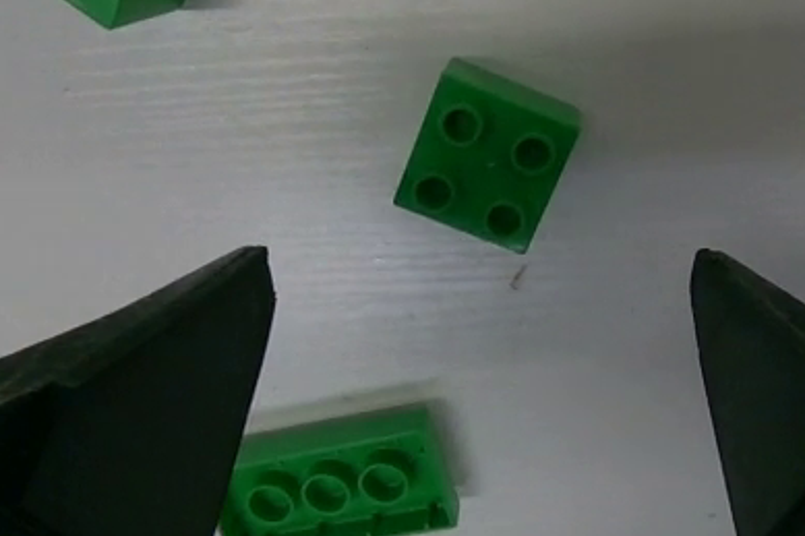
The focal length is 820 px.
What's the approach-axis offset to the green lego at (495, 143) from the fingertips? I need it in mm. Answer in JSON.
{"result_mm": 33}
